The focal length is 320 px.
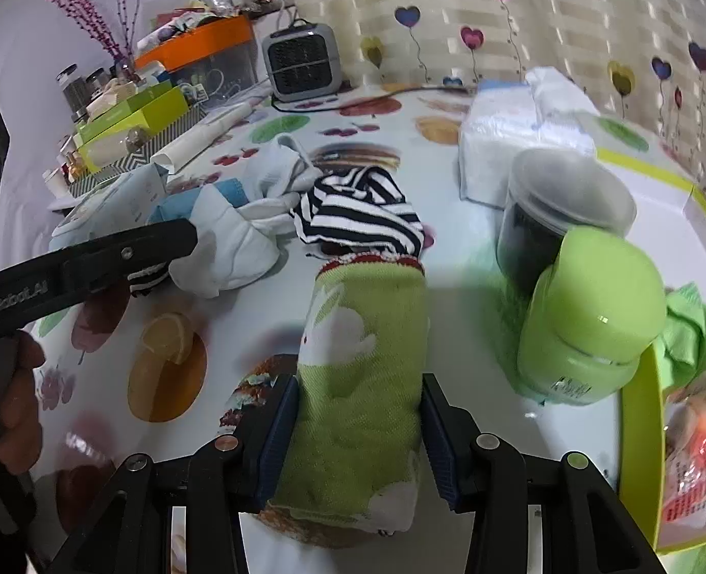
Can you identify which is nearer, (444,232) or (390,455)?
(390,455)

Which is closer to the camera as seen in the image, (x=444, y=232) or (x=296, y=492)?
(x=296, y=492)

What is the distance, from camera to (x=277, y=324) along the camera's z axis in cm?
16.7

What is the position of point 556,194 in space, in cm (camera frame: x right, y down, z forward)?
(9.0, -4.2, 11.4)

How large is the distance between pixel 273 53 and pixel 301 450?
53.7 centimetres

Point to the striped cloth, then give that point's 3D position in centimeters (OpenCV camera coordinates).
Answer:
[361,211], at (0.4, -3.6, 14.8)

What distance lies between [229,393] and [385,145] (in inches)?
10.13

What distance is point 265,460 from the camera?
0.070m

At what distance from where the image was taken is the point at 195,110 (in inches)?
21.99

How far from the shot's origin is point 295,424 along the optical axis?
3.98 inches

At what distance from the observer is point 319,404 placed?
10.3 centimetres

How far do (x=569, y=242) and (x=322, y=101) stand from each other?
45.9 cm

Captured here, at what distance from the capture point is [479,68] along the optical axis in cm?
45.6

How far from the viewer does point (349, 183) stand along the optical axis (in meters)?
0.173

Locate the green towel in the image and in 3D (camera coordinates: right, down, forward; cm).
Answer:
[362,369], at (0.3, 2.9, 10.7)

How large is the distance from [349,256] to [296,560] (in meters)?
0.134

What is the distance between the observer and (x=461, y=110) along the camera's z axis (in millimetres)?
335

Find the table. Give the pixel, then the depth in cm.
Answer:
(462,288), 16.3 cm

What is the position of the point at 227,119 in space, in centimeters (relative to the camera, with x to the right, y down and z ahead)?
(-19.6, -26.6, 41.7)

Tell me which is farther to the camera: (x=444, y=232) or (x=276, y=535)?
(x=444, y=232)
